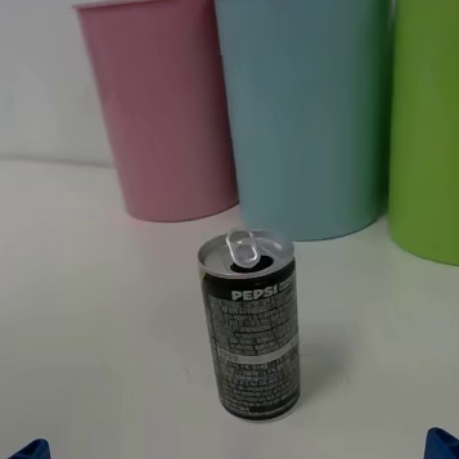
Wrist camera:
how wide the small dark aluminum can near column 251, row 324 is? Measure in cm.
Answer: About 5.0cm, judging by the image.
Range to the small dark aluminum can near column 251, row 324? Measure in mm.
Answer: It's about 264mm away.
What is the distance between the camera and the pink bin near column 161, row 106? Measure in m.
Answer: 0.509m.
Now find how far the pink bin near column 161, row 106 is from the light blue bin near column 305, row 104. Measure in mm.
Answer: Just about 157mm.
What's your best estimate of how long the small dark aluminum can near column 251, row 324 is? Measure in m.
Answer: I'd guess 0.113m.
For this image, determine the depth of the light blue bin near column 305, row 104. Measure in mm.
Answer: The camera is 433mm from the light blue bin near column 305, row 104.
